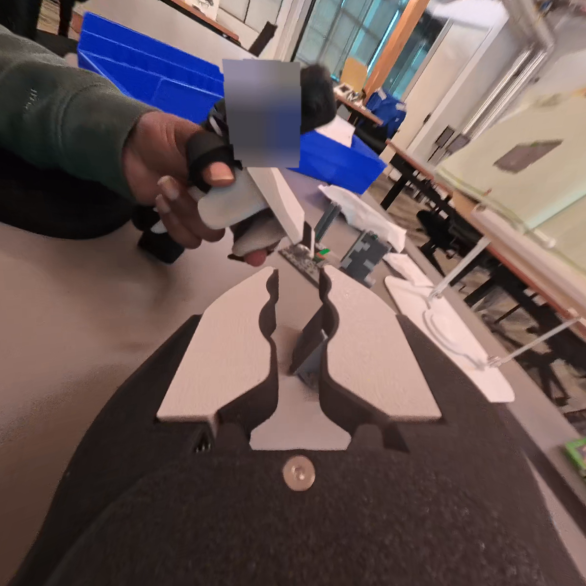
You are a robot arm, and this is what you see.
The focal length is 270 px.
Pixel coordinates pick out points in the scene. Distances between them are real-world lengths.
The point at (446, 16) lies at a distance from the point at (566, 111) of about 6.45 m.
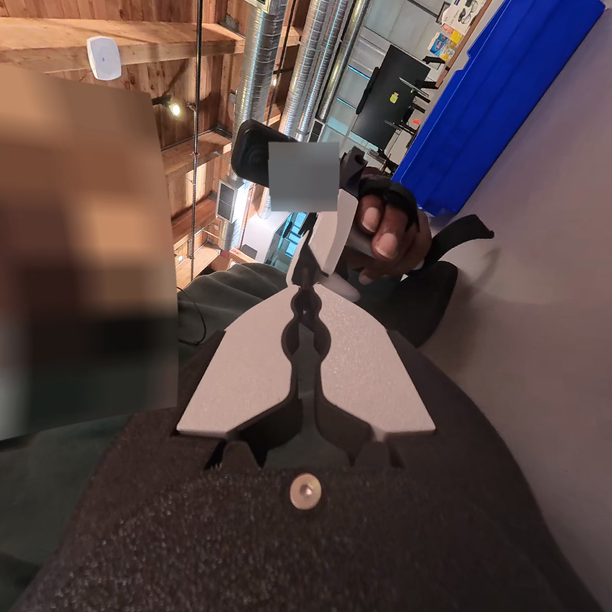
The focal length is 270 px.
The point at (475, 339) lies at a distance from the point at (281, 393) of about 0.21 m.
